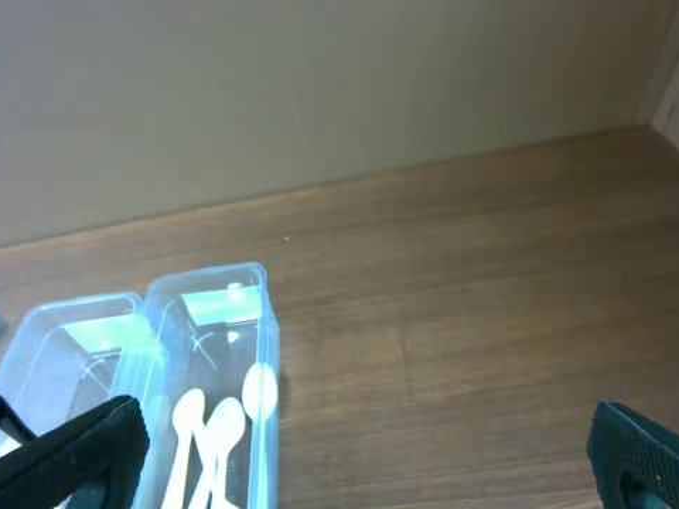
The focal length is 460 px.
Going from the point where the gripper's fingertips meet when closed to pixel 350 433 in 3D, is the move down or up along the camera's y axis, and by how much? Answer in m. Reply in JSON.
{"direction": "down", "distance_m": 0.147}

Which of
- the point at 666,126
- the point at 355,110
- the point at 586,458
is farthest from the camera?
the point at 666,126

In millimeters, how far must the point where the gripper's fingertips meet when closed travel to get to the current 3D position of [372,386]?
417

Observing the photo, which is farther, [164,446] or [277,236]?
[277,236]

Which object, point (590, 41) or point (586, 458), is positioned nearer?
point (586, 458)

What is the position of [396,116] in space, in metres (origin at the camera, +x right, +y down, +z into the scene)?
(0.084, -0.200, 0.661)

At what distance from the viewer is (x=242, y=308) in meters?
0.562

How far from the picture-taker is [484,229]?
0.623 m

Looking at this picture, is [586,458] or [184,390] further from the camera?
[184,390]

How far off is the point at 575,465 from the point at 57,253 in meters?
0.745

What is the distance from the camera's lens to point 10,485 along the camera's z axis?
6.3 cm

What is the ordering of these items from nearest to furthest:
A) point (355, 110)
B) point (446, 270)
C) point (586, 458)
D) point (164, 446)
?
point (586, 458), point (164, 446), point (446, 270), point (355, 110)

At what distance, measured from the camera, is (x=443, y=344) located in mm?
516

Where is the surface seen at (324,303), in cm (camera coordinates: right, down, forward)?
(-1.8, 6.1, 58.1)

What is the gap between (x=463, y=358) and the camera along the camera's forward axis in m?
0.500

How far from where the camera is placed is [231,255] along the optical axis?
0.663 metres

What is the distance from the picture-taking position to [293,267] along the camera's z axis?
0.628m

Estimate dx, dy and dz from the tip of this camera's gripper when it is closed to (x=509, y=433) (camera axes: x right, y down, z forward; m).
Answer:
(0.162, 0.141, 0.345)

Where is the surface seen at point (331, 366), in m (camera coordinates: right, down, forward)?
(-0.008, 0.127, 0.520)

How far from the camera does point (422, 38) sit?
1.900 ft

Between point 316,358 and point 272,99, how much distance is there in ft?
1.130

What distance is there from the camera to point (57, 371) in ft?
1.742

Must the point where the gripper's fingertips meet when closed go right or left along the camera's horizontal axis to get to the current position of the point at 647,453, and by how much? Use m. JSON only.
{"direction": "right", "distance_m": 0.046}

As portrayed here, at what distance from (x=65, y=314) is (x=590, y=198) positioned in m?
0.683

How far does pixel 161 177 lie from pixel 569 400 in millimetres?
609

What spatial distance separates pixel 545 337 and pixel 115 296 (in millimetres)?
474

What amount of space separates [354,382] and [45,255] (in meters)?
0.531
